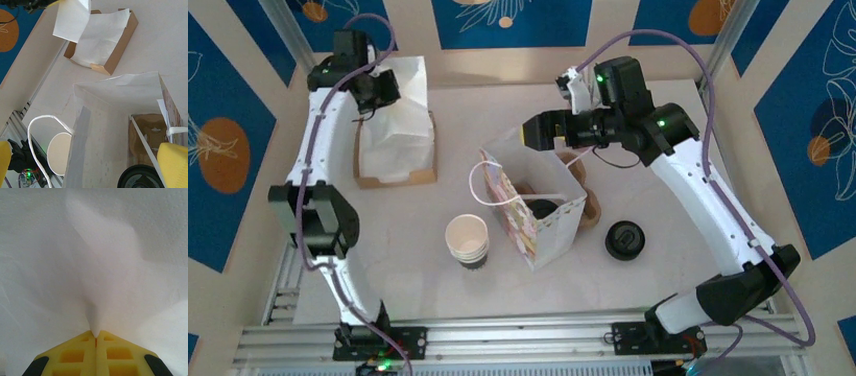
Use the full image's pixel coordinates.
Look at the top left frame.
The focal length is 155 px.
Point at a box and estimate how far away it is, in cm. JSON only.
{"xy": [114, 62], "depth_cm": 49.6}
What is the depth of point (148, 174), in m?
0.241
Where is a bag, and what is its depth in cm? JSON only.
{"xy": [114, 94], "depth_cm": 23.5}
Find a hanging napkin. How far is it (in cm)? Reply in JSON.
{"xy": [70, 19], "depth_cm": 35.6}
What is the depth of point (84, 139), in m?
0.226
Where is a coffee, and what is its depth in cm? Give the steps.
Pixel: (138, 178)
Edge pixels: (120, 176), (158, 176)
Size in the image = 158 - 120 = 38 px
Physical size: about 6.1 cm
Depth = focal length * physical size / size in the image = 155 * 6.1 / 38 = 24.9 cm
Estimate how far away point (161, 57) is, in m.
0.433
